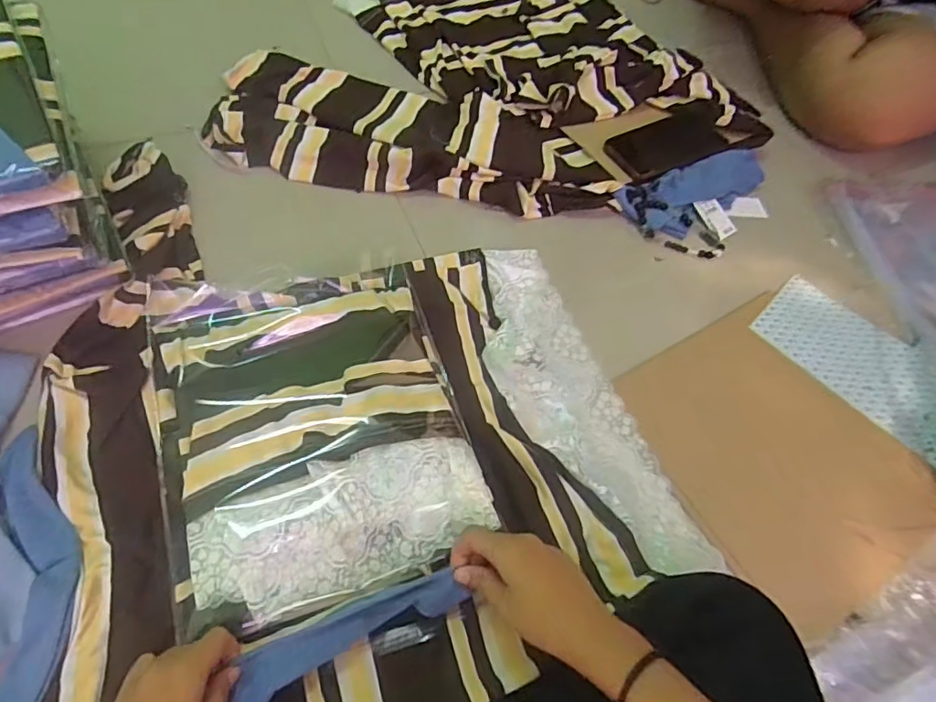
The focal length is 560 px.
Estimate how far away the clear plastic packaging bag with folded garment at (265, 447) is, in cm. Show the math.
Opposite edges: (478, 251), (182, 636)
Actual size ≈ 43.8 cm
Size in the image = √((478 - 182)² + (636 - 251)²) = 486 px
Depth = focal length × actual size / size in the image = 560 × 43.8 / 486 = 50.5 cm
